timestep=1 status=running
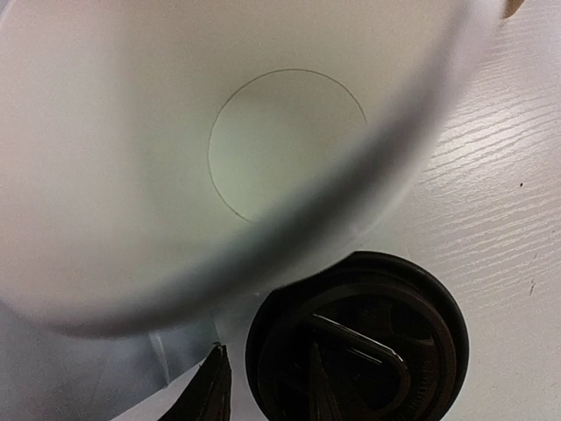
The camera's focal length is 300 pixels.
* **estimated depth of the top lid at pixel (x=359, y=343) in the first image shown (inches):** 4.1
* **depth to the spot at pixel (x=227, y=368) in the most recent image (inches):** 3.7
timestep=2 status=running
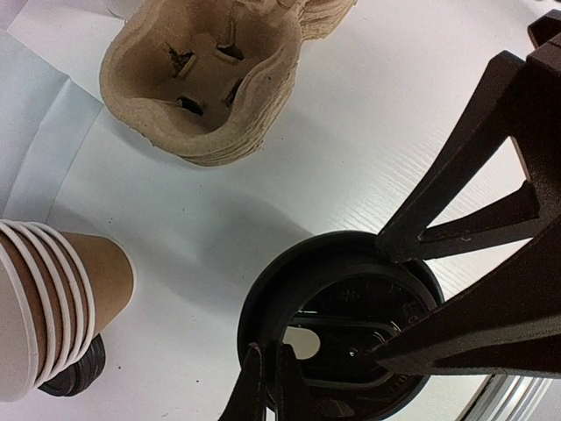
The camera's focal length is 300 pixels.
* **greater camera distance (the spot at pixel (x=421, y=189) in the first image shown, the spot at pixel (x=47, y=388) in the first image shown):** spot at pixel (x=421, y=189) in the first image shown
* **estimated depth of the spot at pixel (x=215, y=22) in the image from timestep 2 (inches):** 6.6
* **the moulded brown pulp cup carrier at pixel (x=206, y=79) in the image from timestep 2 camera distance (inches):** 7.2
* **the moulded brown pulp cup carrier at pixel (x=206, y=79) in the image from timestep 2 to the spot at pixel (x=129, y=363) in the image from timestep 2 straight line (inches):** 9.5
